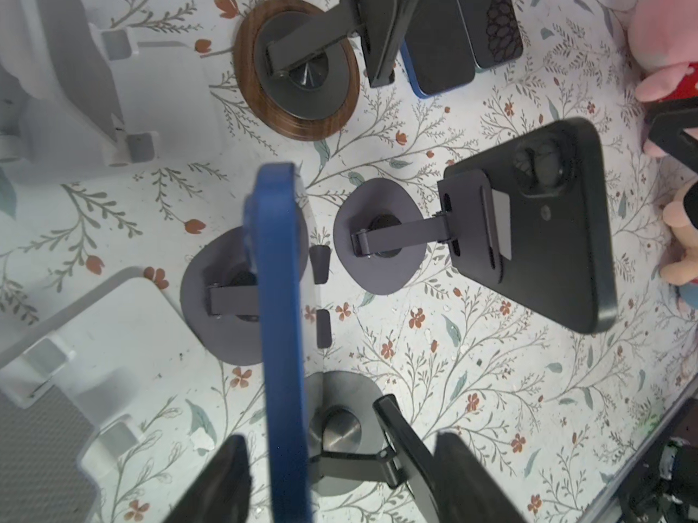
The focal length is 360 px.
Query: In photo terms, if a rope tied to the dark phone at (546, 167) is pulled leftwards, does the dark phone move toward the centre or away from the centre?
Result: toward the centre
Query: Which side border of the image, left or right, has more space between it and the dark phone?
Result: left
